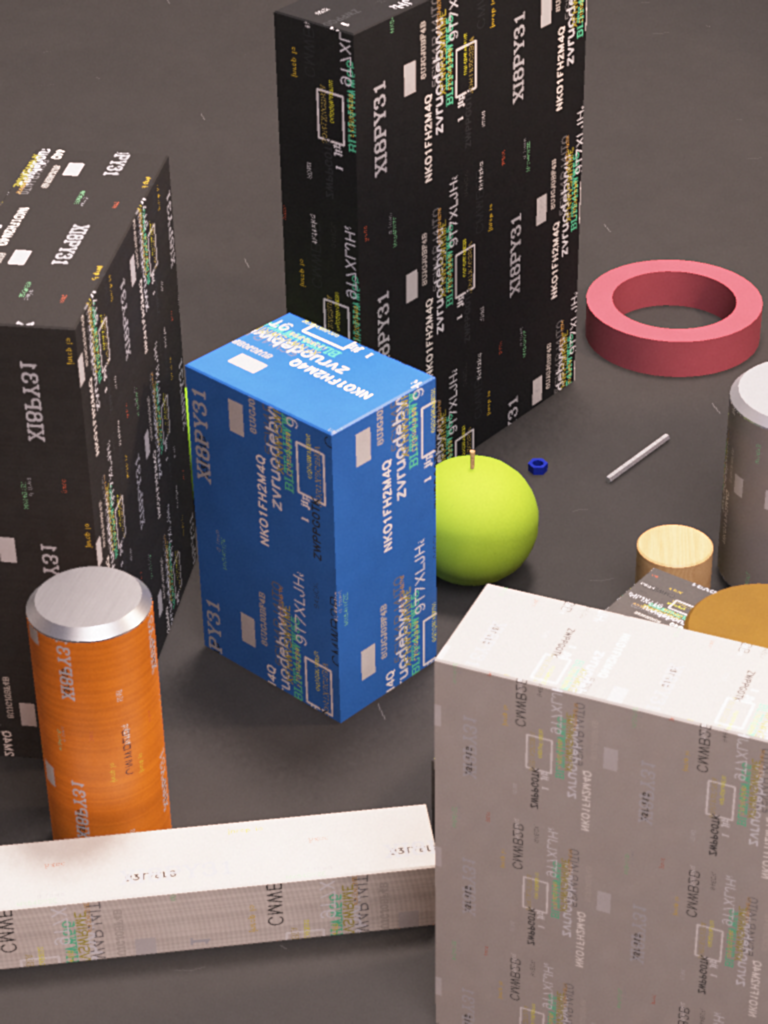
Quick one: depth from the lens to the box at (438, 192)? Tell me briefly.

Maybe 122.1 cm.

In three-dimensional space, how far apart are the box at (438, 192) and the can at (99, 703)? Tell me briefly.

Straight line: 37.4 cm.

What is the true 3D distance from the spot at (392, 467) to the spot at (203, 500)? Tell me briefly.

Just about 10.4 cm.

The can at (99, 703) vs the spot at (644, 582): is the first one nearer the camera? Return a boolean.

true

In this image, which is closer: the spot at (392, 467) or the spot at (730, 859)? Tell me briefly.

The spot at (730, 859), it seems.

